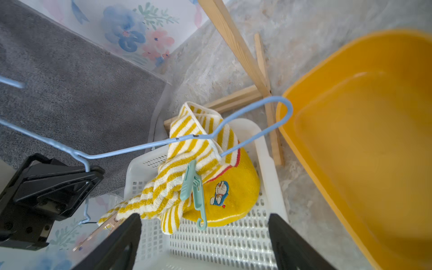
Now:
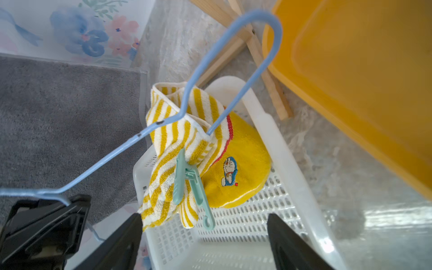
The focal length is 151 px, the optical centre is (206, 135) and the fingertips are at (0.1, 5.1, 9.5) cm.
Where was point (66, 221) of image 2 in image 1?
[74, 186]
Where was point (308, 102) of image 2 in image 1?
[299, 159]
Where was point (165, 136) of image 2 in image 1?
[182, 145]
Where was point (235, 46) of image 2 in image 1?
[254, 96]
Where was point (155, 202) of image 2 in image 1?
[157, 195]
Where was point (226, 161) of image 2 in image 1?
[219, 183]
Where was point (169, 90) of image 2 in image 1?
[195, 110]
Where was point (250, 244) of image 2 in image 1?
[219, 265]
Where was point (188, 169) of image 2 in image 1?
[196, 177]
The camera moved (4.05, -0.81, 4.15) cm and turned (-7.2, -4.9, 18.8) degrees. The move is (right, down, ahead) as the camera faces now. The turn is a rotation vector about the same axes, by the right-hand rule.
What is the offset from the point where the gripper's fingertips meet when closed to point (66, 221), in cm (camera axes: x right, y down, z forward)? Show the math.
Same point in image 1: (74, 186)
Lens distortion: small
With the camera's turn undone = (74, 186) rotated by (7.2, 4.9, -18.8) degrees = (118, 197)
Parallax in x = 118 − 66 = 52 px
Pixels from centre = 118 − 206 = -88 px
Depth = (focal length × move right − pixels from centre × move ahead) ÷ parallax = (151 × 4.05 − (-88) × 4.15) ÷ 52 = (611.55 − (-365.2)) ÷ 52 = 976.75 ÷ 52 = 18.8 cm
Right of the camera ≈ -17.5 cm
Down from the camera ≈ 10.1 cm
Offset = (right, down, depth) − fingertips = (-17.5, 10.1, 18.8) − (0.1, 5.1, 9.5) = (-17.6, 5.0, 9.3) cm
Is that point where the fingertips would close? no
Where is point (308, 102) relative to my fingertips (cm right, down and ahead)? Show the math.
Same point in image 1: (299, 159)
Lens distortion: small, but non-square pixels can throw off triangulation
Estimated depth ≈ 14.8 cm
Right of the camera ≈ 10.0 cm
Down from the camera ≈ -2.9 cm
Offset = (right, down, depth) − fingertips = (10.0, -2.9, 14.8) − (0.1, 5.1, 9.5) = (9.9, -8.0, 5.3) cm
Is that point where the fingertips would close? no
